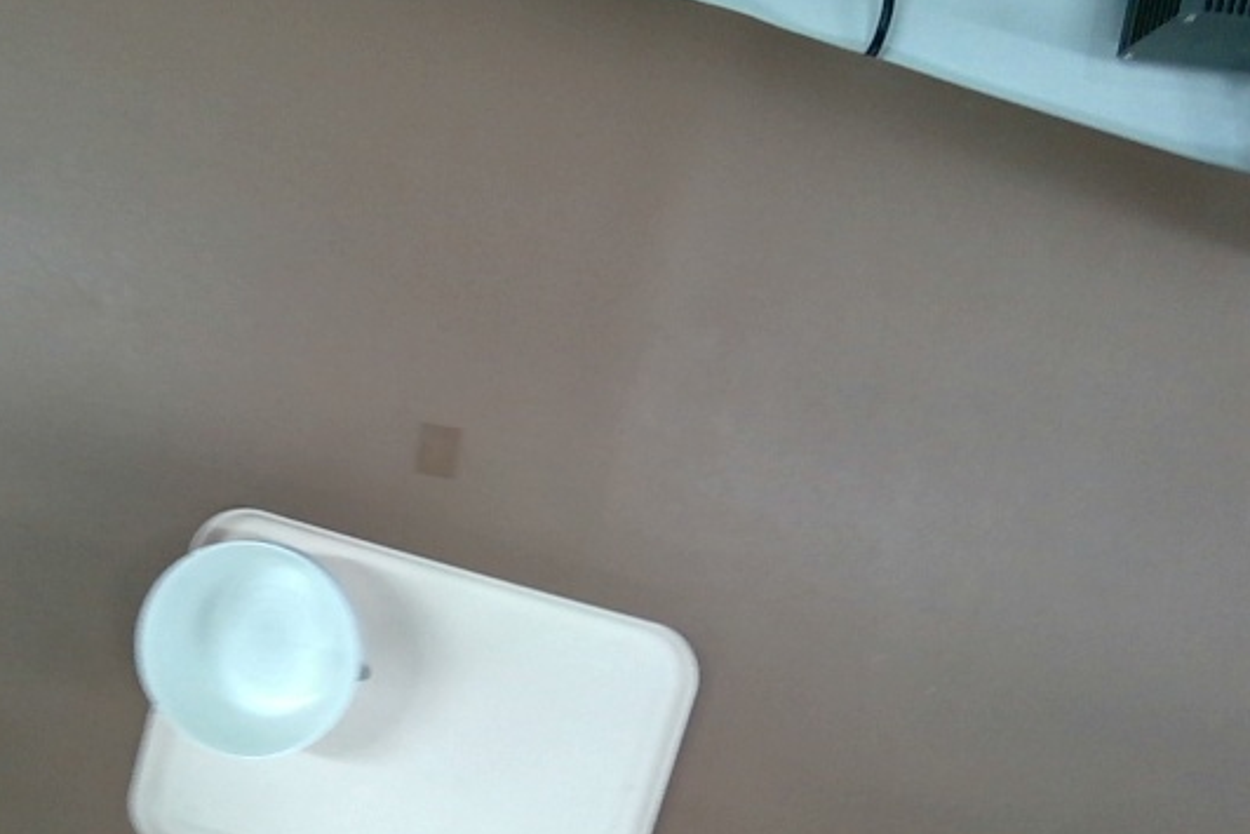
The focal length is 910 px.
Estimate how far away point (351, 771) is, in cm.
55.5
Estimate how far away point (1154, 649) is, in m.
0.543
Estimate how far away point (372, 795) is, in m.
0.556
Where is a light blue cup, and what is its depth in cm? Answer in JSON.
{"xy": [247, 633], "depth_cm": 52.9}
